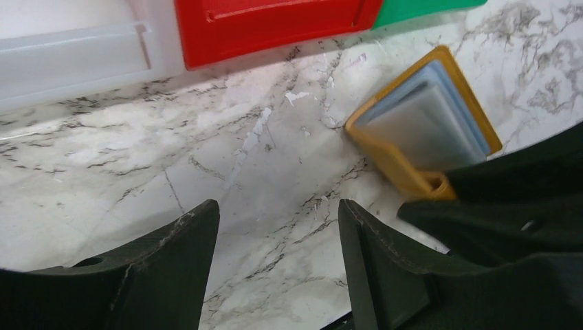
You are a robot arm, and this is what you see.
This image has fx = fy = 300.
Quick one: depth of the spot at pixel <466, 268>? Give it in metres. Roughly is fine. The distance from the camera to the spot at pixel <466, 268> is 0.07 metres.
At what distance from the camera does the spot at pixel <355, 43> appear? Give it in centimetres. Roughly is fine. The spot at pixel <355, 43> has a depth from the camera of 22 centimetres.
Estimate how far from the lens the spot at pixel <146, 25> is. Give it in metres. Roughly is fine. The camera is separated from the spot at pixel <146, 25> by 0.12 metres.
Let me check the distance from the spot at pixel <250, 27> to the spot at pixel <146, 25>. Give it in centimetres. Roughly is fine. Straight-line distance, the spot at pixel <250, 27> to the spot at pixel <146, 25>: 5 centimetres.
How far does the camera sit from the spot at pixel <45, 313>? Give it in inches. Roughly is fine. The spot at pixel <45, 313> sits 2 inches from the camera.
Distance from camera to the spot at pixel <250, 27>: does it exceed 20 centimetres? No
